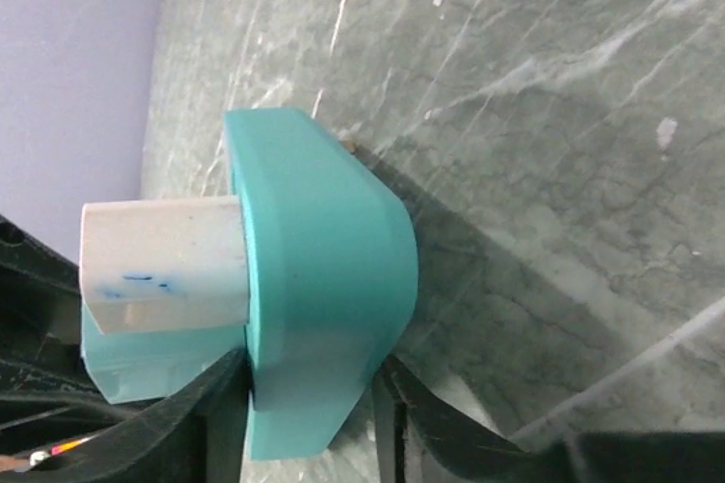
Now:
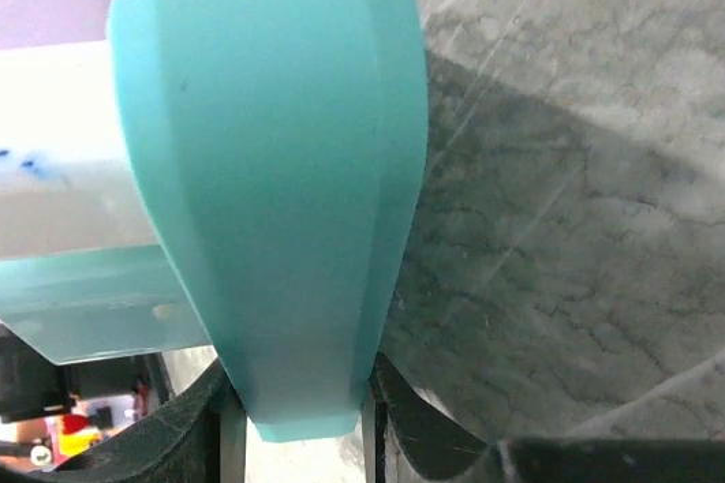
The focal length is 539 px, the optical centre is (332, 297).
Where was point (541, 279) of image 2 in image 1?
[454, 346]
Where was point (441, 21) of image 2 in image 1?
[404, 143]
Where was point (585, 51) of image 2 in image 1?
[488, 190]
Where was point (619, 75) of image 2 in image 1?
[506, 212]
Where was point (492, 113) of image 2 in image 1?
[431, 219]
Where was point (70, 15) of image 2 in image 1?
[115, 57]
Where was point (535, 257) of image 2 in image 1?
[451, 330]
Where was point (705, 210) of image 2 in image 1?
[546, 314]
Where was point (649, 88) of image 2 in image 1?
[521, 224]
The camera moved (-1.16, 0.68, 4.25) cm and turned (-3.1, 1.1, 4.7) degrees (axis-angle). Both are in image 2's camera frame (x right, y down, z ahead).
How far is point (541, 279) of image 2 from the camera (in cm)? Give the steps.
In image 1: (454, 346)
Lens distortion: small
Without the rotation = (454, 346) rotated by (3.1, -1.1, -4.7) degrees = (445, 307)
Shift in x = 445 - 541 = -96 px
Pixels from centre = 445 - 332 = 113 px
Depth = (focal length × move right - pixels from centre × move ahead) / shift = (539 × (-1.16) - 113 × 4.25) / (-96) = (-625.24 - 480.25) / (-96) = -1105.49 / (-96) = 11.5 cm
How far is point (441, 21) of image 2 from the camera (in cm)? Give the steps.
In image 1: (404, 143)
Lens distortion: small
Without the rotation = (404, 143) rotated by (3.1, -1.1, -4.7) degrees = (380, 106)
Shift in y = 106 - 21 = 85 px
Pixels from centre = 106 - 297 = -191 px
Depth = (focal length × move down - pixels from centre × move ahead) / shift = (539 × 0.68 - (-191) × 4.25) / 85 = (366.52 - (-811.75)) / 85 = 1178.27 / 85 = 13.9 cm
